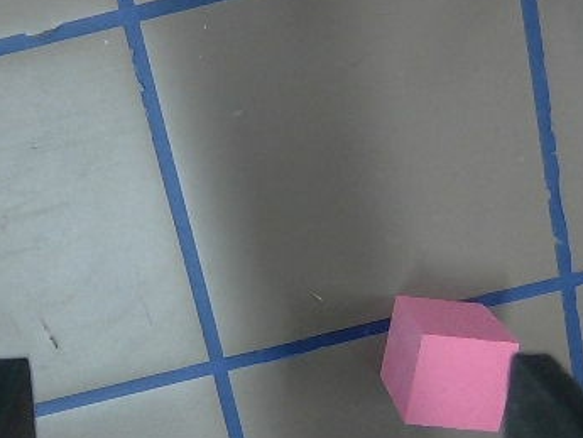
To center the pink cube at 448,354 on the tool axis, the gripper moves 12.1 cm to the right and 13.0 cm down.
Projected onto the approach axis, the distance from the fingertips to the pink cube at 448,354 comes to 29.2 cm.
